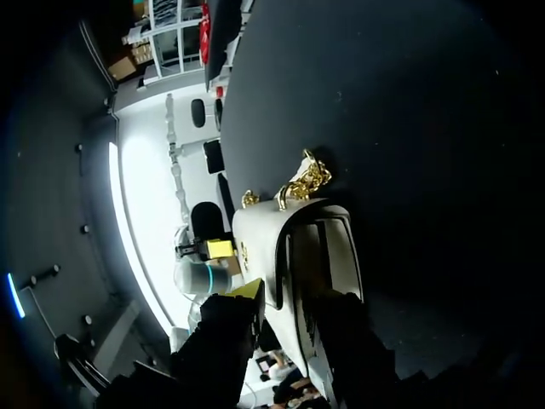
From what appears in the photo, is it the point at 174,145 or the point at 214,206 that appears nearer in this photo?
the point at 214,206

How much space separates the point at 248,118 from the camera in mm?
248

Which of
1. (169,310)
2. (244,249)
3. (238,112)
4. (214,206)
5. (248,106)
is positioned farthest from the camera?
(169,310)

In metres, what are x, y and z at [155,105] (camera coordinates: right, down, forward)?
(-2.349, -1.966, 2.277)

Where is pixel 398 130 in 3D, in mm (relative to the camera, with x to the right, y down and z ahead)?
(50, -35, 60)

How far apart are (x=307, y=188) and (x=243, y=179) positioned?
28.6cm

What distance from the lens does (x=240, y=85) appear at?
246 millimetres

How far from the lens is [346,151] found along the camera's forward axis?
0.10 meters

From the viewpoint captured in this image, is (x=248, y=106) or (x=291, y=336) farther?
(x=248, y=106)

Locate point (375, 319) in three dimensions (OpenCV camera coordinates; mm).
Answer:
(66, 76, 100)

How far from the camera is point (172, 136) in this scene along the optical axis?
5.769ft

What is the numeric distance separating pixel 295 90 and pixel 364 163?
0.08m

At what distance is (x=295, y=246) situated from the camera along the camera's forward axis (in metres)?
0.10

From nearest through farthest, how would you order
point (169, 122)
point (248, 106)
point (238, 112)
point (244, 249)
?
point (244, 249) < point (248, 106) < point (238, 112) < point (169, 122)

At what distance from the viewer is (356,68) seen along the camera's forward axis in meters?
0.07

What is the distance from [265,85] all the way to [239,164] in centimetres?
24.3

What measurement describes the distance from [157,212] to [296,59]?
3.15 m

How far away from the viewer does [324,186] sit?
12.4 centimetres

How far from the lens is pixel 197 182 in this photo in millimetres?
2762

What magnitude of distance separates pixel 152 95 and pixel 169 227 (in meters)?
2.47

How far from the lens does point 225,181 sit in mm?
1309

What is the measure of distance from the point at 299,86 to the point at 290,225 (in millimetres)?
104

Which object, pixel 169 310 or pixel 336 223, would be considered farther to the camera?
pixel 169 310
